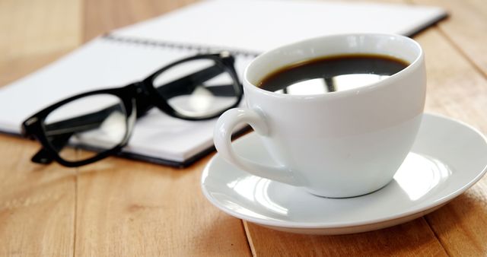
The black eyeglass frame has a depth from the camera of 63 cm.
The direct distance between the white saucer seen at (377, 210) and the eyeglasses seen at (130, 103) works out to 21 cm.
Seen from the camera, the coffee cup seen at (331, 118) lies at a depth of 46 cm.
